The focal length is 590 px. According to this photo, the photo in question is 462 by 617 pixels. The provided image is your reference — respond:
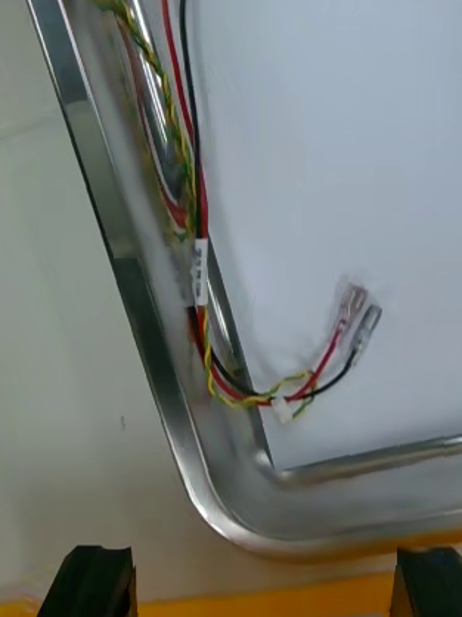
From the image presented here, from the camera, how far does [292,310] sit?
0.701 feet

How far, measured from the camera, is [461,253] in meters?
0.20

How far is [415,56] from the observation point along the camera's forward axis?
7.22 inches

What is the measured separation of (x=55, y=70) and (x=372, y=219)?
0.373ft

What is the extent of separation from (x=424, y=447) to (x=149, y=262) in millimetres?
121

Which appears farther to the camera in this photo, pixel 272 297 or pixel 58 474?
pixel 58 474

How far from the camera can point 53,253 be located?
23.0 centimetres

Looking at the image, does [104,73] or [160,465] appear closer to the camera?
[104,73]

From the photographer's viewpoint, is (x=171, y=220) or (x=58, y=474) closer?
(x=171, y=220)

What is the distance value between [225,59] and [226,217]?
0.178 ft

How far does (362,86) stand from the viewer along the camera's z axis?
189 millimetres

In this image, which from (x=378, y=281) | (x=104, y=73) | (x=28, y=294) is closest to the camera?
(x=104, y=73)

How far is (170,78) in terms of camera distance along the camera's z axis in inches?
7.92

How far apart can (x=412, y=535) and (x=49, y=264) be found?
16.6cm

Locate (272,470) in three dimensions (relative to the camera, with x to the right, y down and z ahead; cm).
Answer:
(1.6, 6.2, 22.7)

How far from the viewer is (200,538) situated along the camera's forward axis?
0.25 meters

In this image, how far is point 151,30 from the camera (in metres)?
0.20

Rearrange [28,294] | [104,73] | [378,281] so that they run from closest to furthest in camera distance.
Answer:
[104,73], [378,281], [28,294]

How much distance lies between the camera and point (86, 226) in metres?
0.22

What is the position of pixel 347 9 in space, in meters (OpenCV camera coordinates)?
(0.038, -0.098, 0.184)

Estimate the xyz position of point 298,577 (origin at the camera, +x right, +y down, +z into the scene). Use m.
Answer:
(0.029, 0.112, 0.245)

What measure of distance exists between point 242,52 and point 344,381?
0.12 m

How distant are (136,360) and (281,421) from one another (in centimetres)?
6.1
